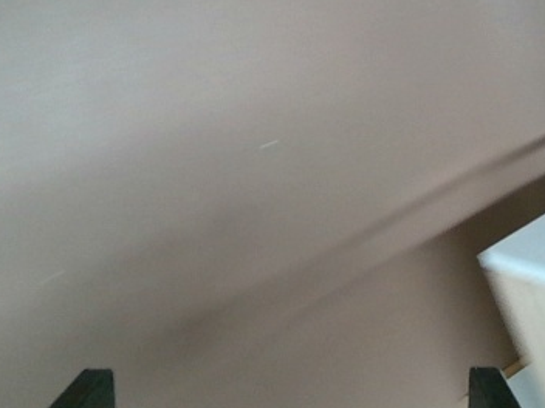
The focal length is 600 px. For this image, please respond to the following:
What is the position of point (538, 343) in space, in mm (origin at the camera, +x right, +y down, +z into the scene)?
(170, 90, 377)

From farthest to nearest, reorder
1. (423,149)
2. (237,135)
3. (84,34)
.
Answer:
(423,149) > (237,135) > (84,34)

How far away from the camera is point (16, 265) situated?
0.392m

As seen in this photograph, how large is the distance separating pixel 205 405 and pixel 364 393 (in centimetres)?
12.3

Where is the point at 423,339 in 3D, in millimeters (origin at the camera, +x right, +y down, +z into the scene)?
(121, 108, 481)

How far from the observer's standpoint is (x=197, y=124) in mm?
409

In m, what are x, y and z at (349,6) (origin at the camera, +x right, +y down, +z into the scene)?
(0.056, -0.144, 0.425)

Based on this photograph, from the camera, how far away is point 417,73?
17.60 inches

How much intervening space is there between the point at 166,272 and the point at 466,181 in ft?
0.793

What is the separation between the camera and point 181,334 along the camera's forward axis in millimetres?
427

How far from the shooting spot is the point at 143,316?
0.418 metres

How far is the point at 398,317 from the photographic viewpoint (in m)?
0.472

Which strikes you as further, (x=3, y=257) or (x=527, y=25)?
(x=527, y=25)

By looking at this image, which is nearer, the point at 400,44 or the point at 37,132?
the point at 37,132

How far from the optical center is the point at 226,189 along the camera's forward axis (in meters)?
0.420

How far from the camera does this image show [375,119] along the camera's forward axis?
0.443m

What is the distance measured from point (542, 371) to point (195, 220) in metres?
0.257

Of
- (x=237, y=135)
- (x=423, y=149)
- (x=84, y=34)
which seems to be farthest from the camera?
(x=423, y=149)

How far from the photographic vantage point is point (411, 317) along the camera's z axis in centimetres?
47.5

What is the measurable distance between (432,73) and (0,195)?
1.024 ft

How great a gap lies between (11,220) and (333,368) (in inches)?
9.76

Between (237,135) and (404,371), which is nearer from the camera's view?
(237,135)

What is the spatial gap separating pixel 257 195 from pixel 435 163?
0.474 ft
